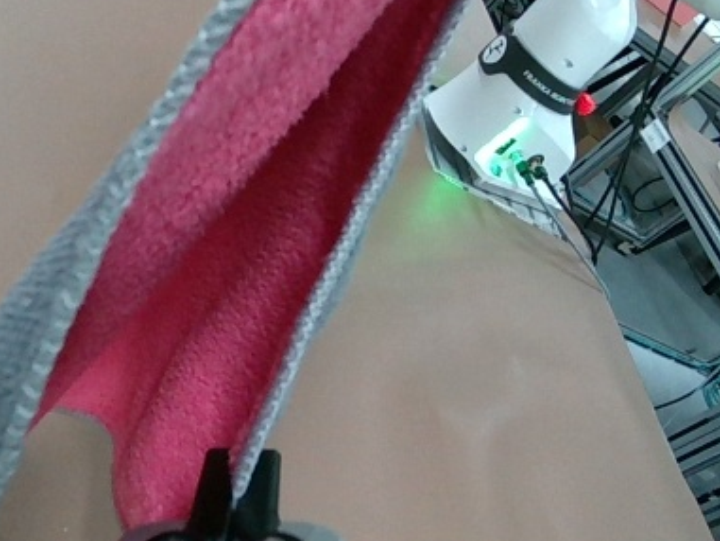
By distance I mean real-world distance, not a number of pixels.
1. How much is the distance from pixel (x=142, y=288) to pixel (x=596, y=330)? Tell me briefly.
approx 78.5 centimeters
2. Based on this photo, what's the distance between pixel (x=2, y=67) and pixel (x=552, y=530)? Tell me briefly.
Around 54.9 centimeters, point to point.
3. How far off is pixel (x=437, y=288) from pixel (x=632, y=420)? Tell me briefly.
~25.7 centimeters
4. Say the depth of pixel (x=2, y=67). Tell me briefly.
50.5 centimeters or so.
